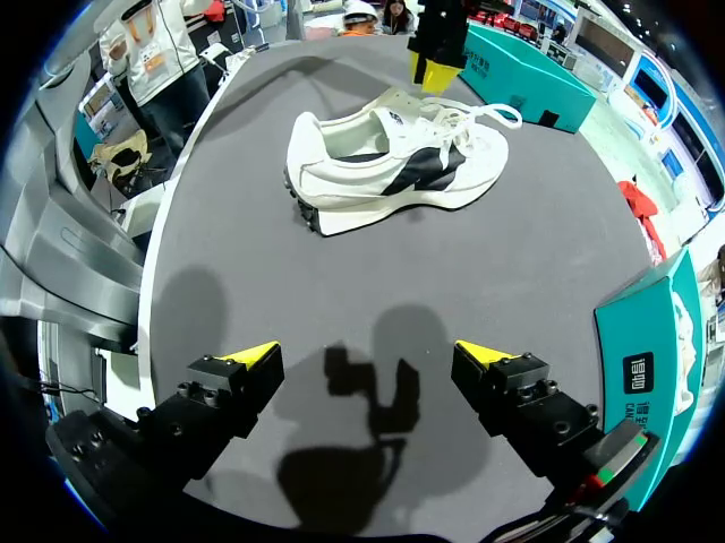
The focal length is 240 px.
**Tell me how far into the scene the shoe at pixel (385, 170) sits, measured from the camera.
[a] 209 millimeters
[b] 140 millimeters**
[a]

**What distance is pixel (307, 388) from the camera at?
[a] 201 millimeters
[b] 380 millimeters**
[a]

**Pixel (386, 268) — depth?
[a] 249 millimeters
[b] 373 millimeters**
[a]

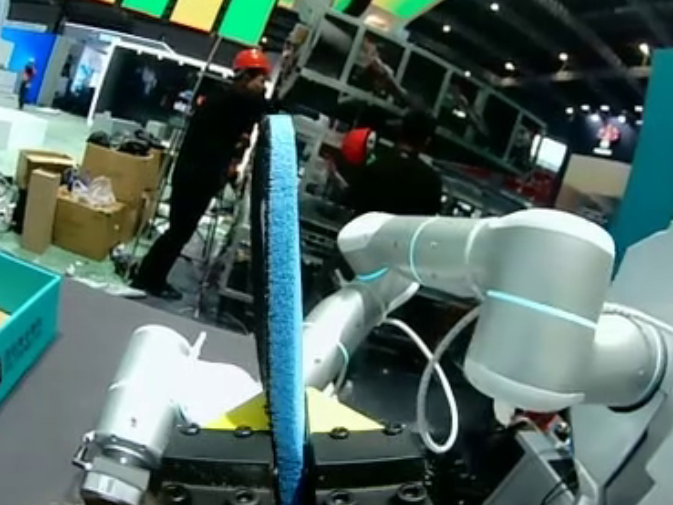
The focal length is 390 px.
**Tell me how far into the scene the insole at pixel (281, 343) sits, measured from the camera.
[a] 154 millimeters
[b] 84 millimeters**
[b]

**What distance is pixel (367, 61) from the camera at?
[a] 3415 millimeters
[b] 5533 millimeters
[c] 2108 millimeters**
[c]

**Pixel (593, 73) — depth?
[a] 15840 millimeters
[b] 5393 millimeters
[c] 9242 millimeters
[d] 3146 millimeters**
[b]

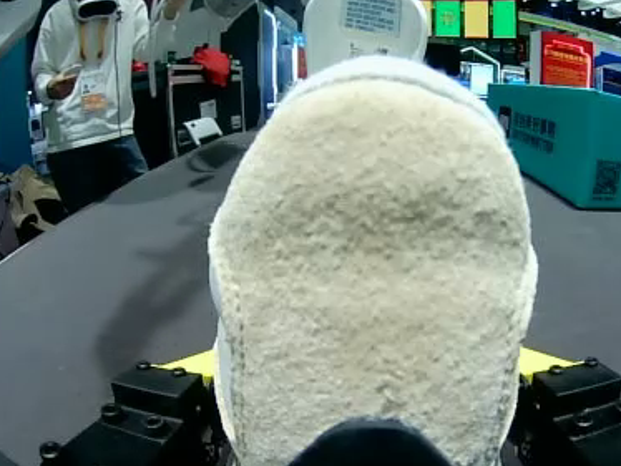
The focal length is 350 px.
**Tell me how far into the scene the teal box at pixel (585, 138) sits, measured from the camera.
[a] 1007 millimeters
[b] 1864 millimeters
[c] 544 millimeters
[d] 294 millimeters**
[d]

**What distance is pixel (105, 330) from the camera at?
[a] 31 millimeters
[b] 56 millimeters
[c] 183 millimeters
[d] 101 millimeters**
[c]

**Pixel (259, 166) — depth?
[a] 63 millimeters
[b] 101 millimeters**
[a]

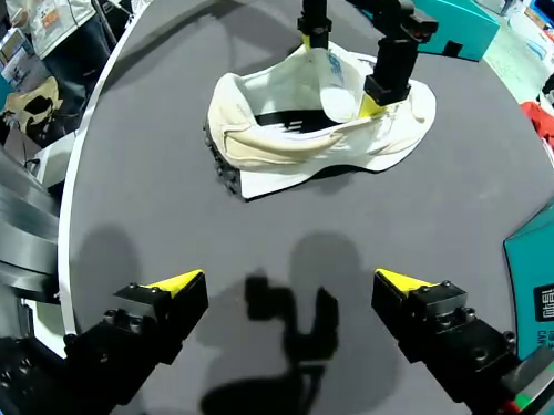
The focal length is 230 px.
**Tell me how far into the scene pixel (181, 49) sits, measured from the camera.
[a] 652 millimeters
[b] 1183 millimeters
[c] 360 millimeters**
[c]

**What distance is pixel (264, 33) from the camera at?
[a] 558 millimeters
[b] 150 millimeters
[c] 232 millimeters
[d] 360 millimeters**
[d]

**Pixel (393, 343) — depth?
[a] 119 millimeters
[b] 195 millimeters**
[b]

